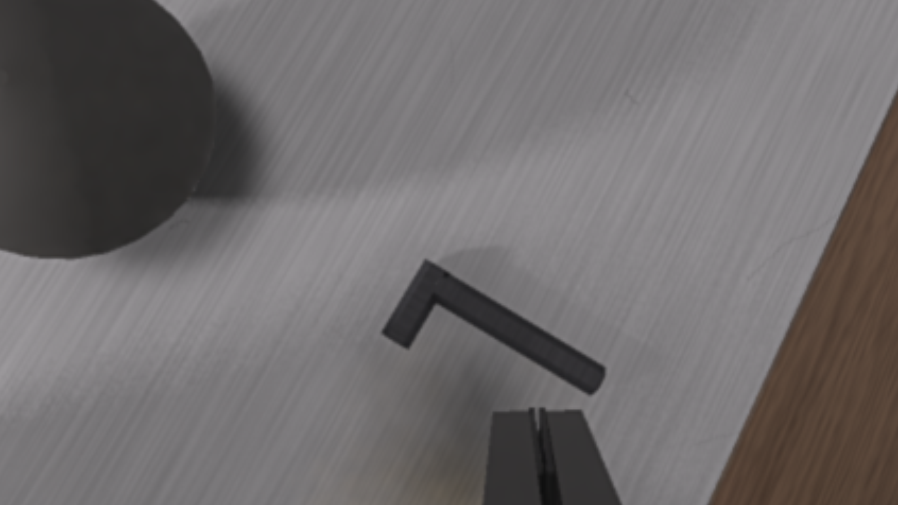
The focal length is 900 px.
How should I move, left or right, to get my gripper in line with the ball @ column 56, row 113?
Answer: left
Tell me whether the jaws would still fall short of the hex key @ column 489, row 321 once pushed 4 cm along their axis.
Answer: yes
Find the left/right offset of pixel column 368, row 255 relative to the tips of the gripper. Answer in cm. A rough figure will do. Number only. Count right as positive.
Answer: -4
